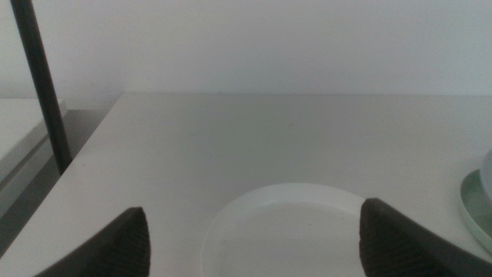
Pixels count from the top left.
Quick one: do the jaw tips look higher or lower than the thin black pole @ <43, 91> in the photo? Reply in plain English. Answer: In the photo, the jaw tips appear lower than the thin black pole @ <43, 91>.
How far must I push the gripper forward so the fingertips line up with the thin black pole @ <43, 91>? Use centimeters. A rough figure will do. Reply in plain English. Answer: Along the tool axis, the thin black pole @ <43, 91> sits beyond the tool tip by 29 cm.
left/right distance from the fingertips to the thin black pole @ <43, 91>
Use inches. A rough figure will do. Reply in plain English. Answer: For the fingers to line up with the thin black pole @ <43, 91>, the hand should shift 9 in to the left.
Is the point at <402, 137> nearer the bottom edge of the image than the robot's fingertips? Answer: No.
